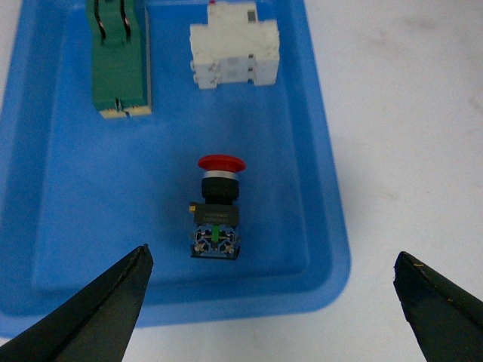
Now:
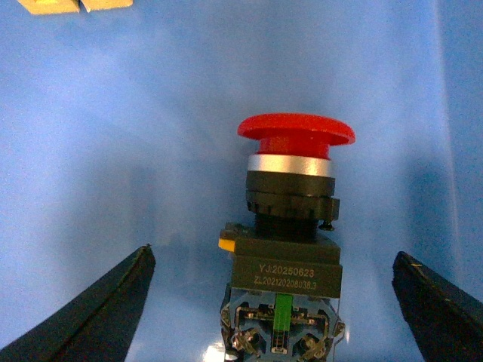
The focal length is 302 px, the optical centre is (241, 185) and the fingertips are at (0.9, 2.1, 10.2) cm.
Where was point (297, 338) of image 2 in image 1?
[221, 244]
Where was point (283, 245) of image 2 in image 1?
[215, 206]
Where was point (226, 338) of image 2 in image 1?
[192, 247]
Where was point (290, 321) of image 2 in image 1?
[218, 237]
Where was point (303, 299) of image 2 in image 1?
[223, 226]
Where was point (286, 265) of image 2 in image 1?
[216, 213]
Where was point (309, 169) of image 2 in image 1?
[226, 175]
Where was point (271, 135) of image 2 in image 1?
[211, 163]
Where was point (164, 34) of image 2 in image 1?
[165, 125]
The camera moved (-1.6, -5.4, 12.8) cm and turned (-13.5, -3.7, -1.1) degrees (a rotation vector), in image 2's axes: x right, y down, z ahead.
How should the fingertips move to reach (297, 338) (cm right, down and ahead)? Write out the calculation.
Same point in image 1: (221, 244)
Lens distortion: small
Without the rotation = (221, 244) rotated by (13.5, 3.7, 1.1) degrees = (240, 172)
Disparity in y = 172 - 338 = -166 px
Pixels from centre = 172 - 185 = -13 px
Depth = (focal length * move down - pixels from centre * move ahead) / disparity = (302 * (-5.4) - (-13) * 12.8) / (-166) = (-1630.8 - (-166.4)) / (-166) = -1464.4 / (-166) = 8.8 cm
Right of the camera = (x - centre x) * depth / focal length = (297 - 241) * 8.8 / 302 = 1.6 cm
Down from the camera = (y - centre y) * depth / focal length = (338 - 185) * 8.8 / 302 = 4.5 cm
From the fingertips = (right, down, depth) - fingertips = (1.6, 4.5, 8.8) - (0.9, 2.1, 10.2) = (0.7, 2.4, -1.4) cm
Between the fingers? maybe
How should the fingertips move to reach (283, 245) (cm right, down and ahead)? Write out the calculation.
Same point in image 1: (215, 206)
Lens distortion: small
Without the rotation = (215, 206) rotated by (13.5, 3.7, 1.1) degrees = (235, 134)
Disparity in y = 134 - 245 = -111 px
Pixels from centre = 134 - 185 = -51 px
Depth = (focal length * move down - pixels from centre * move ahead) / disparity = (302 * (-5.4) - (-51) * 12.8) / (-111) = (-1630.8 - (-652.8)) / (-111) = -978 / (-111) = 8.8 cm
Right of the camera = (x - centre x) * depth / focal length = (283 - 241) * 8.8 / 302 = 1.2 cm
Down from the camera = (y - centre y) * depth / focal length = (245 - 185) * 8.8 / 302 = 1.7 cm
From the fingertips = (right, down, depth) - fingertips = (1.2, 1.7, 8.8) - (0.9, 2.1, 10.2) = (0.3, -0.4, -1.4) cm
Between the fingers? maybe
